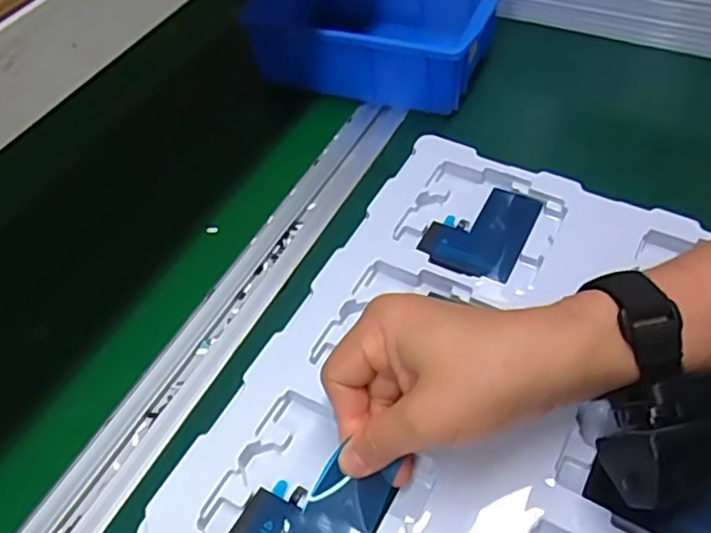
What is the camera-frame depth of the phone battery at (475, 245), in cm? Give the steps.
Edge pixels: (499, 188), (457, 273)
Actual span across the view ≈ 6.2 cm
Span in the image = √((499 - 457)² + (273 - 188)²) = 95 px
Focal length ≈ 630 px
Distance = focal length × actual span / span in the image = 630 × 6.2 / 95 = 41.1 cm
